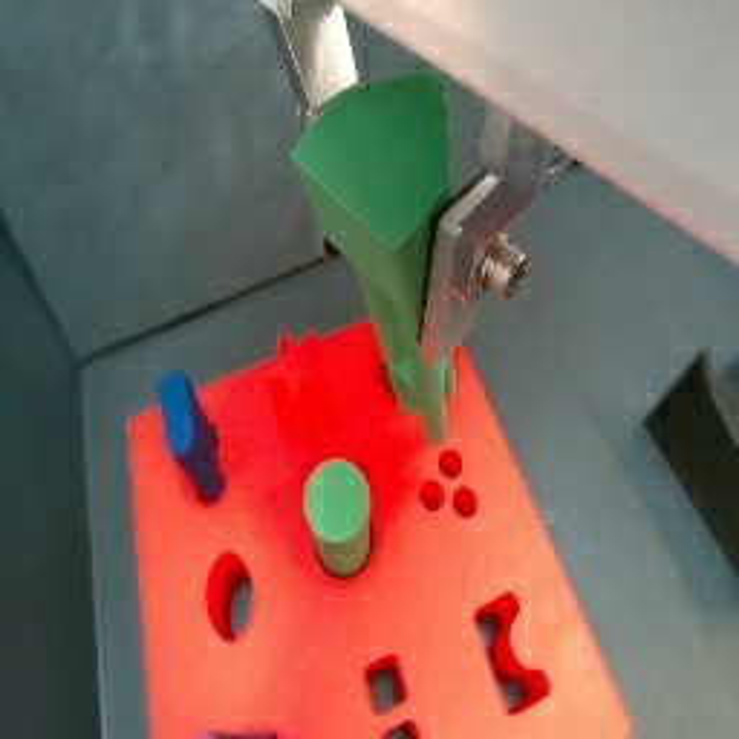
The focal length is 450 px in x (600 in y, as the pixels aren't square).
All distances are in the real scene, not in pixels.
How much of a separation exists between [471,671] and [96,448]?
0.974 ft

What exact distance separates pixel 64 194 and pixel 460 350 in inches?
12.55

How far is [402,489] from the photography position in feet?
0.916

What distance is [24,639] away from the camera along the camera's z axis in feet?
0.825

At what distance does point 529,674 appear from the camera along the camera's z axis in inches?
9.63

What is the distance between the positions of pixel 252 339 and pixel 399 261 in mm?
293

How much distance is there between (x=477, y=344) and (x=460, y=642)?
0.629 ft

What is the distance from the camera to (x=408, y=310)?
0.132 m

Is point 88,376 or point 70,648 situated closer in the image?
point 70,648

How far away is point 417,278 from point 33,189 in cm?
36.0

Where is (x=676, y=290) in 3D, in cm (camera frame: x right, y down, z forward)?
(28.1, -5.5, 39.8)

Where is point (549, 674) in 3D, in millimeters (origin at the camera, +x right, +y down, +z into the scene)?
(100, 119, 236)

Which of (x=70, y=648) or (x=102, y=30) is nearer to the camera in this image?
(x=70, y=648)

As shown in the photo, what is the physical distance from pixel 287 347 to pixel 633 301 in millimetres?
313

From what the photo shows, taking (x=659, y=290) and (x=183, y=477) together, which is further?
(x=659, y=290)

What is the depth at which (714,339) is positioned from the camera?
376 millimetres

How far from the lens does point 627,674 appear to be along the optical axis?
27.9 centimetres

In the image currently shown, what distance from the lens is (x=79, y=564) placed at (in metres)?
0.305

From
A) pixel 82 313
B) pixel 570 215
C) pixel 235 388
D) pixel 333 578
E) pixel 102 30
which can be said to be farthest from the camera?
pixel 570 215

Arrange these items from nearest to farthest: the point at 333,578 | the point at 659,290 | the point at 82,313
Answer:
1. the point at 333,578
2. the point at 82,313
3. the point at 659,290

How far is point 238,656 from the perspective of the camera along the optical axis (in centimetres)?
24.5

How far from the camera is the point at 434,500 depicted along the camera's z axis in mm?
287

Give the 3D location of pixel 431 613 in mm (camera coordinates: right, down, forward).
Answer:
(39, 100, 250)
